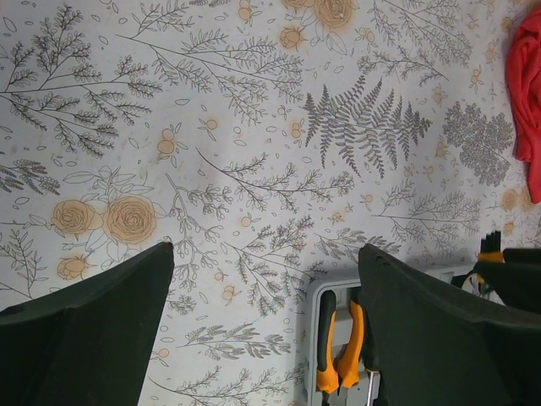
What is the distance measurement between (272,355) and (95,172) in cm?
23.3

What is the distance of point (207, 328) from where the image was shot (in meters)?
0.297

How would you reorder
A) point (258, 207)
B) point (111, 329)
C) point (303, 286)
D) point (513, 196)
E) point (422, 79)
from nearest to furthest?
point (111, 329) → point (258, 207) → point (303, 286) → point (422, 79) → point (513, 196)

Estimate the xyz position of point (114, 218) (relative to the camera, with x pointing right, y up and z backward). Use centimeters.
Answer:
(-12.4, -0.9, -25.8)

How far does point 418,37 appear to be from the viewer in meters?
0.342

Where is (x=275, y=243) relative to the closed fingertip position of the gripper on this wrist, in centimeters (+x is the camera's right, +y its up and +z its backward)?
(0.7, -1.5, -16.2)

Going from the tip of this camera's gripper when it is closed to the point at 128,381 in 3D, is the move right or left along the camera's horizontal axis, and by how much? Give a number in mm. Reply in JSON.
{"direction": "left", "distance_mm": 41}

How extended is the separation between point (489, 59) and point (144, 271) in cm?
44.8

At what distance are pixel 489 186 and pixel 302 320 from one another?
0.951 feet

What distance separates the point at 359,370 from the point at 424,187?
21.4cm

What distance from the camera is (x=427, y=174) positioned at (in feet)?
1.211

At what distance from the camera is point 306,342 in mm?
323

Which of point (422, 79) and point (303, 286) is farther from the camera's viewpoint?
point (422, 79)

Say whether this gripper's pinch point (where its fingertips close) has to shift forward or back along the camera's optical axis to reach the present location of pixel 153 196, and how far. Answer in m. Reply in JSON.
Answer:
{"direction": "forward", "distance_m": 0.118}

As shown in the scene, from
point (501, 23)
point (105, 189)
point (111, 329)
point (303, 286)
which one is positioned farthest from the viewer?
point (501, 23)

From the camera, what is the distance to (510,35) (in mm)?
389

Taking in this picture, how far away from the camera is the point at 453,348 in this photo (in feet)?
0.238

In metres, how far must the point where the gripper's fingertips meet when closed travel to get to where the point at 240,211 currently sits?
0.149

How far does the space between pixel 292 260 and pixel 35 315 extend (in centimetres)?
26.3

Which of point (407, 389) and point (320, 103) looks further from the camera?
point (320, 103)

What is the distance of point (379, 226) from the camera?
0.354 meters

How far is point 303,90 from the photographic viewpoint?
0.302 metres

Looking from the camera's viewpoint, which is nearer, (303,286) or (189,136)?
(189,136)

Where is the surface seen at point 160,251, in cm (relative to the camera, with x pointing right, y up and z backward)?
(-4.5, -1.8, -13.1)

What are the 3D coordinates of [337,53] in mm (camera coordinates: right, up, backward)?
(62, 146, -310)

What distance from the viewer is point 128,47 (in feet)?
0.811

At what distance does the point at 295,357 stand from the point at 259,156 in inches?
8.12
